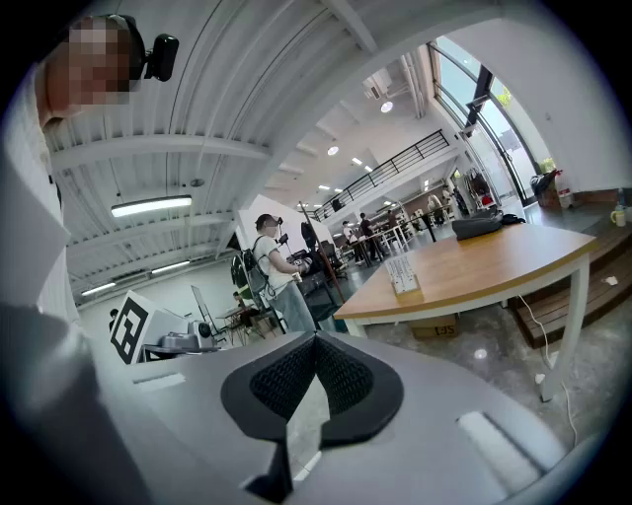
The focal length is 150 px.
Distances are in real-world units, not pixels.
How far is the point at 390,152 away from the point at 187,214? Round it.
7.2 m

Distance from camera to the point at 254,178: does it exceed 4 m? Write 1 for yes and 0 for no.
0

Which object, the point at 361,119 or the point at 187,214, has more distance to the camera?
the point at 361,119

ok so the point at 208,234 and the point at 390,152, which one is further away from the camera in this shot
the point at 390,152

Order the point at 387,154 and the point at 244,166 by distance to the camera: which is closest?
the point at 244,166

What's the 3D distance the point at 254,178 to the point at 387,154? Round it.
5.7 m

Checking: how far is the point at 208,234 from the point at 244,166? Round it.
2.6 m

